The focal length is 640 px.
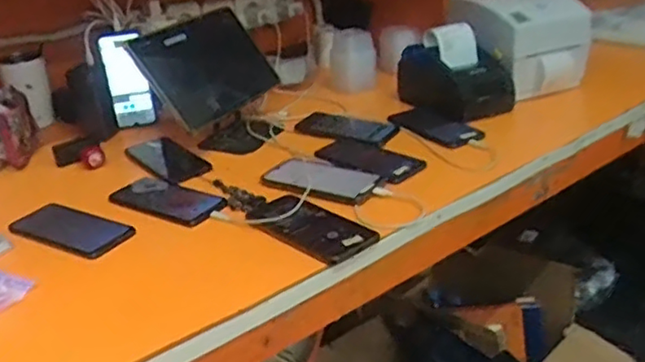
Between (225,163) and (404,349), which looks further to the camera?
(404,349)

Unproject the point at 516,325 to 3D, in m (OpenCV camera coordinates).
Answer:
(0.394, 0.294, 1.300)

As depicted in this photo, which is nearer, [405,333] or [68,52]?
[68,52]

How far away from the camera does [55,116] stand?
1213 mm

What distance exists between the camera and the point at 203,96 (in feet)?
3.851

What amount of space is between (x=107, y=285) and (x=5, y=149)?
40.9cm

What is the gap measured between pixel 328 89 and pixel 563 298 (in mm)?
846

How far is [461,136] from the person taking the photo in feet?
3.237

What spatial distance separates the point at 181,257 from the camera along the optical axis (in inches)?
30.19

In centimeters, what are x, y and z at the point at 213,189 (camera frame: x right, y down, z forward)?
(-15.6, 1.2, 91.9)

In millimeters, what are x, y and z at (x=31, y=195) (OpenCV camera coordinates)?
(-428, 22, 937)

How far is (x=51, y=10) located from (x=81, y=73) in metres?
0.194

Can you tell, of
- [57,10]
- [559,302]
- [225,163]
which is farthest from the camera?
[559,302]

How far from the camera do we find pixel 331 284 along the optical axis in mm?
729

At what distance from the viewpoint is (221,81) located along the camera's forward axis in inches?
46.09

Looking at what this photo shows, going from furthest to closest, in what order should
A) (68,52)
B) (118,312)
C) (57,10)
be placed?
(57,10) > (68,52) > (118,312)

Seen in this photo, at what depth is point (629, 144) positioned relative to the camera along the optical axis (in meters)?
1.097

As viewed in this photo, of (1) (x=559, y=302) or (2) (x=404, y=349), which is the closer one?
(2) (x=404, y=349)

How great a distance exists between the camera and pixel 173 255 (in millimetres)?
769

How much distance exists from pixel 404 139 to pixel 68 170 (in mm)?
529

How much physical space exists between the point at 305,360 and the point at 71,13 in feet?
2.705

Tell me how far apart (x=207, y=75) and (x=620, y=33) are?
0.822 metres

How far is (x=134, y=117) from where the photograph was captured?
1.164 m
